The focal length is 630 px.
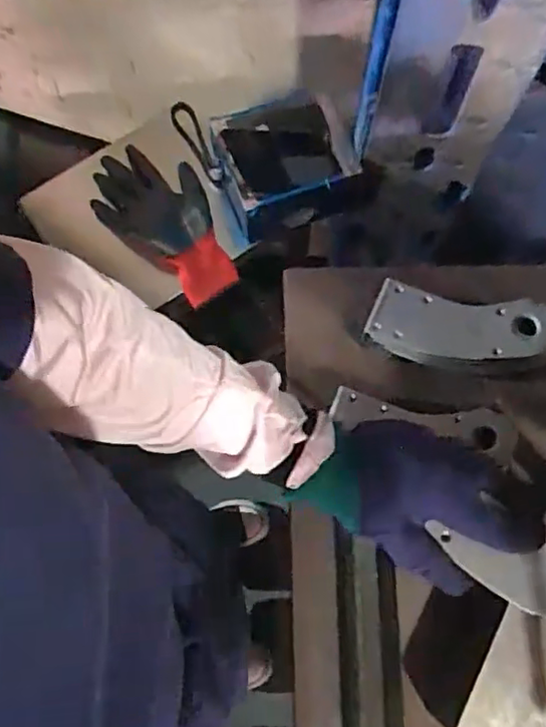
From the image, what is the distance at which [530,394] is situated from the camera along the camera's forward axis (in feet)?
2.169

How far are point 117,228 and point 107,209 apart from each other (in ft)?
0.094

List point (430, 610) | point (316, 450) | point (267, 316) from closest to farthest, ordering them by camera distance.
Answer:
point (316, 450)
point (430, 610)
point (267, 316)

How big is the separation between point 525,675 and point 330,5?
0.748 m

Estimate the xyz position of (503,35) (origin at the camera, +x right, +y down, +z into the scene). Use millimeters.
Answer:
(204, -288, 589)

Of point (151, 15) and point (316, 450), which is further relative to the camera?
point (151, 15)

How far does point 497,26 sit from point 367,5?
261 millimetres

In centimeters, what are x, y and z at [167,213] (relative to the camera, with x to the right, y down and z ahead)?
(-13.4, -18.7, 82.5)

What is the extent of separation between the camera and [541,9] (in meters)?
0.561

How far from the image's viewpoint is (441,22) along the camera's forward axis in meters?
0.584

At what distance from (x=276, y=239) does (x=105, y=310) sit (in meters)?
0.470

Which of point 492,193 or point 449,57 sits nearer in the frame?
point 449,57

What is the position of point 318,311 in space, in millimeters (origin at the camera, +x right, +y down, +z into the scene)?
(50, -55, 695)

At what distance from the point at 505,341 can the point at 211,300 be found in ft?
1.146

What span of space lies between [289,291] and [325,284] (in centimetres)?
4.0

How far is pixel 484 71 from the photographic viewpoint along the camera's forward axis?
63.0cm

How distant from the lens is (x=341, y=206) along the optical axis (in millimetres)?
856

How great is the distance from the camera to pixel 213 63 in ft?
2.828

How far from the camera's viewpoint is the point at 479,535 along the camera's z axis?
1.485 ft

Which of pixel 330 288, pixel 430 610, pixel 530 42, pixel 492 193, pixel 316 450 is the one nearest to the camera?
pixel 316 450

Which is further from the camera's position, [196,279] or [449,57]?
[196,279]

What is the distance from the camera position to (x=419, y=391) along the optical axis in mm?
685

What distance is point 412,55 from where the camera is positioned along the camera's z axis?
0.622 meters
